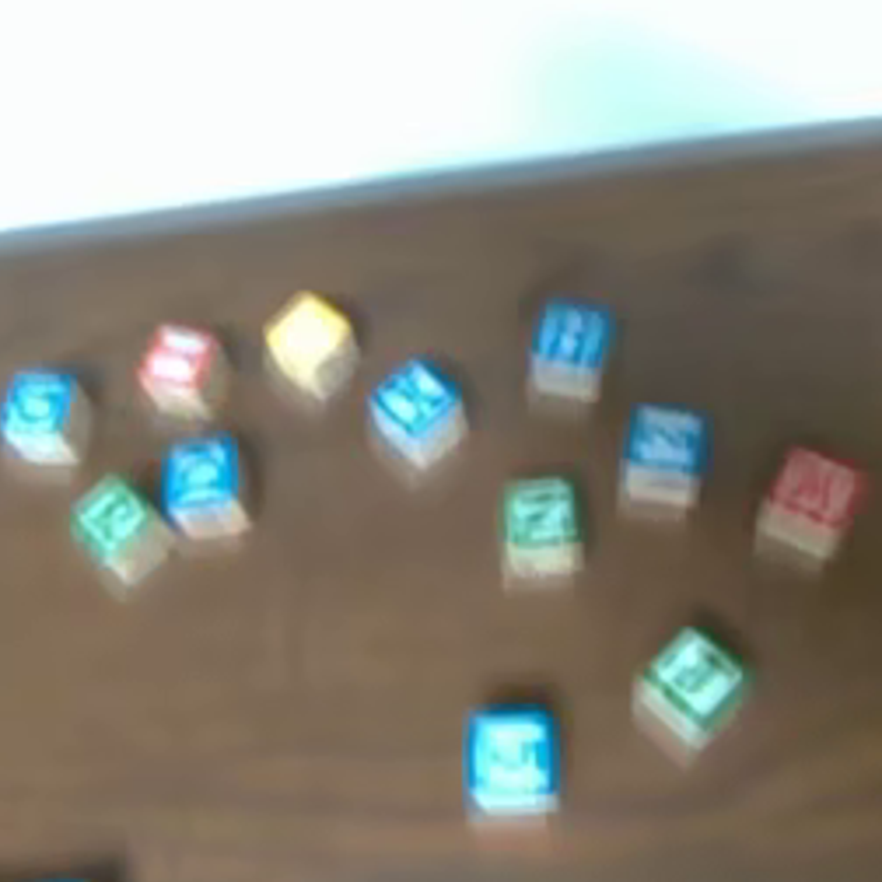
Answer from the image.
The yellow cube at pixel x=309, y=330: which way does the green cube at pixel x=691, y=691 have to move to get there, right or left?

left

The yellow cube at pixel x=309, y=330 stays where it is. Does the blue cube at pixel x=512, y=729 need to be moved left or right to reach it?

left

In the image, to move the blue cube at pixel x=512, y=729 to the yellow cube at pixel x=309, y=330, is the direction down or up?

up

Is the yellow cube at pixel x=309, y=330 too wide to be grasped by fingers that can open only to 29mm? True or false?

true

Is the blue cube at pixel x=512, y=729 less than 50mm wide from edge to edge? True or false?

true

